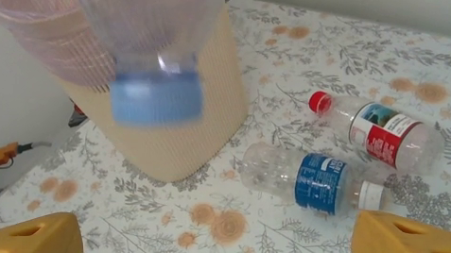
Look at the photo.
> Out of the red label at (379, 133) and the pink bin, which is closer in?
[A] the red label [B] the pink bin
[B] the pink bin
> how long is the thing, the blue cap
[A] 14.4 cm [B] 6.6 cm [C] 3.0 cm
[C] 3.0 cm
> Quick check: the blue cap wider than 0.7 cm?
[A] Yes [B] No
[A] Yes
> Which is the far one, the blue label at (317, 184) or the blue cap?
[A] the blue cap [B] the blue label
[B] the blue label
